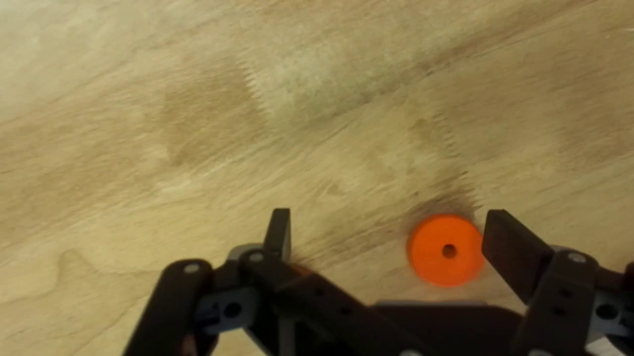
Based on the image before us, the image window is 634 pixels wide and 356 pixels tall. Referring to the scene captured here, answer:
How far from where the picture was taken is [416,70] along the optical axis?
0.595 ft

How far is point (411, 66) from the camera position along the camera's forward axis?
0.181 m

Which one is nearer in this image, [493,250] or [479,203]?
[493,250]

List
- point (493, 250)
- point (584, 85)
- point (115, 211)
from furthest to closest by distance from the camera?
point (115, 211) > point (584, 85) > point (493, 250)

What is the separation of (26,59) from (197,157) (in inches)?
4.26

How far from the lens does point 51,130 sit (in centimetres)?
20.1

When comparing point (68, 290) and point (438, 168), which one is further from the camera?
point (68, 290)

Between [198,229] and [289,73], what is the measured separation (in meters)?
0.097

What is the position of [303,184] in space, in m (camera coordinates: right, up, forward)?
(-0.008, -0.002, 0.191)

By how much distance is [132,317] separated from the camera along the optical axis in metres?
0.207

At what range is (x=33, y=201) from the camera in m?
0.206

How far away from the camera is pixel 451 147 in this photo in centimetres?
18.3

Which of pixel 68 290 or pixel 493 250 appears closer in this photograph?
pixel 493 250

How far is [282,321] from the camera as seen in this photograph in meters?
0.096

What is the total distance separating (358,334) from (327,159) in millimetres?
122

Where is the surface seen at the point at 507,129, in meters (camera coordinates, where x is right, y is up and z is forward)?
(0.094, 0.025, 0.180)

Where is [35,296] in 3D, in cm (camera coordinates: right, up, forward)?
(-16.4, -6.8, 21.1)

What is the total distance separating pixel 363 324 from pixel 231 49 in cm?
15.8

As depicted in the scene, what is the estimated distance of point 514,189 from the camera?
0.182m

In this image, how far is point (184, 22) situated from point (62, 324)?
185mm

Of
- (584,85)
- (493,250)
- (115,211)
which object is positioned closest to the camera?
(493,250)

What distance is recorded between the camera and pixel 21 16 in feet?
0.645

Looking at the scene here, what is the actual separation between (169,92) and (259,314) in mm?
133
